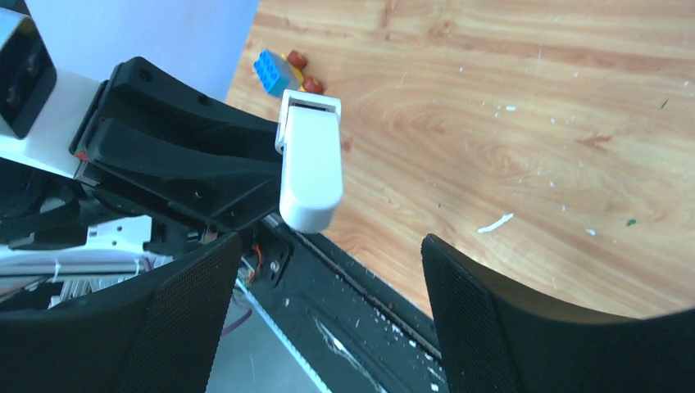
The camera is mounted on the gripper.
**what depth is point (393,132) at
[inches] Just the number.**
16

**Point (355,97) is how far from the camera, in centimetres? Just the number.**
45

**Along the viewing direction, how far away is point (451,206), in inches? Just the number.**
14

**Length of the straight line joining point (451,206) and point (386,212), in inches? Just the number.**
3

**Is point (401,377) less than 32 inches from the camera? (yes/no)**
yes

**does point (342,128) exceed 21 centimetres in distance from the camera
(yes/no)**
yes

